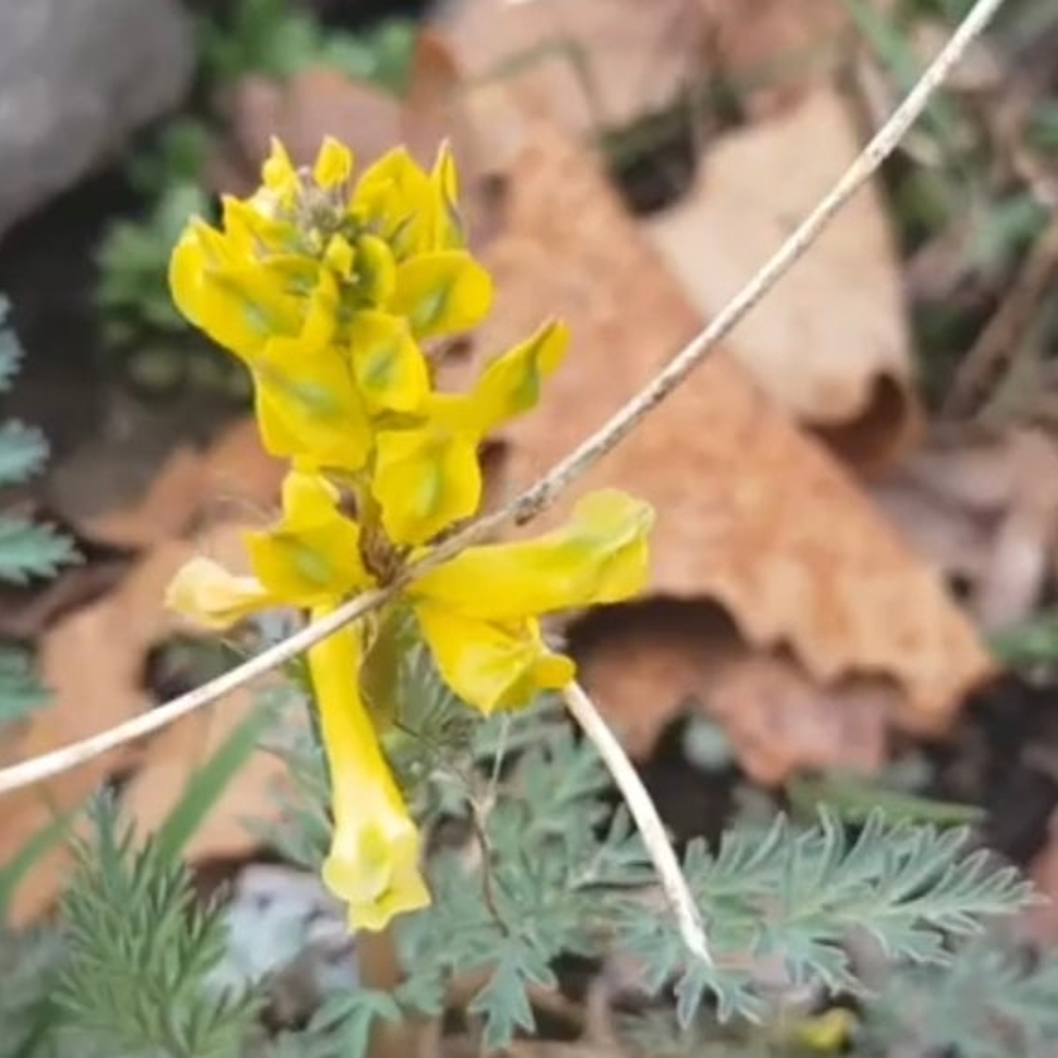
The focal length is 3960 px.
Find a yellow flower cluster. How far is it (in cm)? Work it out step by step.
Pixel: (385, 468)
Opposite edges: (330, 141), (424, 901)
Apparent size = sqrt((424 - 330)^2 + (901 - 141)^2) = 766 px
Real size: about 4.6 cm
Distance from the camera = focal length * real size / apparent size = 3960 * 4.6 / 766 = 23.8 cm
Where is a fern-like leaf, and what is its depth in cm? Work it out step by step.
Pixel: (147, 953)
Opposite edges: (93, 809), (195, 1057)
Apparent size = sqrt((195 - 93)^2 + (1057 - 809)^2) = 268 px
Real size: about 1.8 cm
Distance from the camera = focal length * real size / apparent size = 3960 * 1.8 / 268 = 26.6 cm
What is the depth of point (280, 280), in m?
0.234
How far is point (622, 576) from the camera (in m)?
0.243
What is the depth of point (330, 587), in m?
0.245
